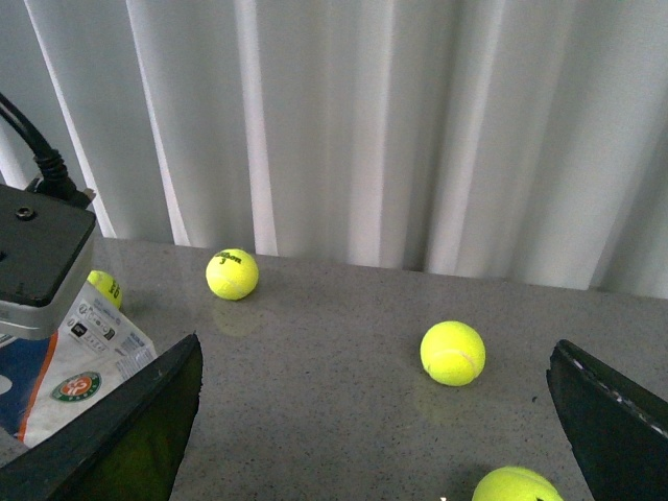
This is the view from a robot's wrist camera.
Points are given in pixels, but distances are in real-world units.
Distance of pixel x=19, y=462 relative to pixel x=69, y=426? Tell me briefly. Answer: The distance separating pixel x=69, y=426 and pixel x=19, y=462 is roughly 0.3 inches.
Which is more close to camera, pixel x=19, y=462 or pixel x=442, y=375? Answer in a sentence. Answer: Between pixel x=19, y=462 and pixel x=442, y=375, the one that comes first in depth is pixel x=19, y=462.
If I'm looking through this camera, how far away is pixel x=351, y=26? Tell me briefly. Answer: Judging by eye, pixel x=351, y=26 is 19.4 inches from the camera.
Q: distance between pixel x=282, y=279 and pixel x=442, y=375? Tell me briefly. Answer: The distance separating pixel x=282, y=279 and pixel x=442, y=375 is roughly 11.3 inches.
